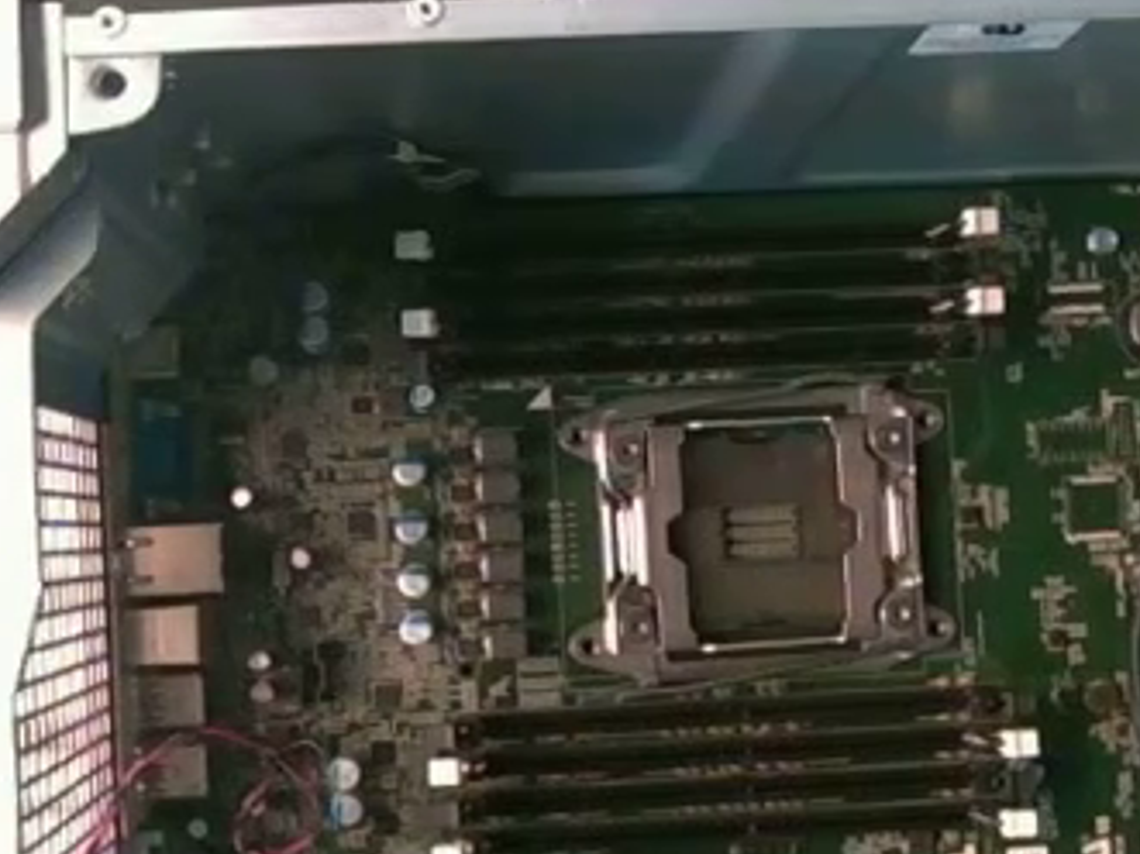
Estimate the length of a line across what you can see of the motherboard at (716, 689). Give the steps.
Actual span ≈ 26.0 cm
Edges: (132, 675), (1124, 699)
Apparent span = √((1124 − 132)² + (699 − 675)²) = 992 px
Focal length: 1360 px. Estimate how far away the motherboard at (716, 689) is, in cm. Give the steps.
Depth = focal length × actual span ÷ apparent span = 1360 × 26.0 ÷ 992 = 35.6 cm
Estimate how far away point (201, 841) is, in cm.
35.1
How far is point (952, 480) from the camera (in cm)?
36.5
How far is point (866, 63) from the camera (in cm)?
26.9
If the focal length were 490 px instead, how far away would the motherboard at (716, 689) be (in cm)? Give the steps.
Depth = focal length × actual span ÷ apparent span = 490 × 26.0 ÷ 992 = 12.8 cm
